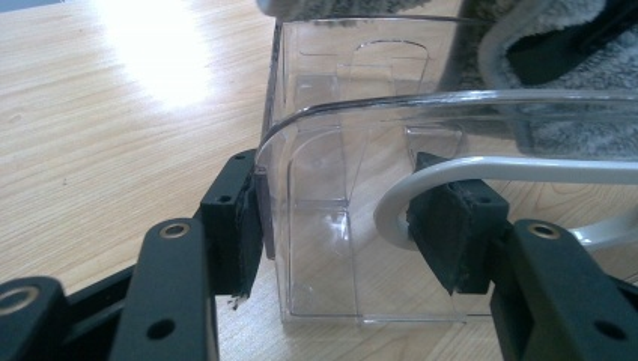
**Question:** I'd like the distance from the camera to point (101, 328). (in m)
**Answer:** 0.065 m

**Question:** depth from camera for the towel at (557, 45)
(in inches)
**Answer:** 4.6 in

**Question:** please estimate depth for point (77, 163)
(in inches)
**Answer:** 9.2 in

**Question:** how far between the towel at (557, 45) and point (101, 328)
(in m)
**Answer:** 0.159 m

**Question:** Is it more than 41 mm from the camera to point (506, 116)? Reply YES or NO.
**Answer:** YES

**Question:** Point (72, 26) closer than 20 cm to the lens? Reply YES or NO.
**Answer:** NO

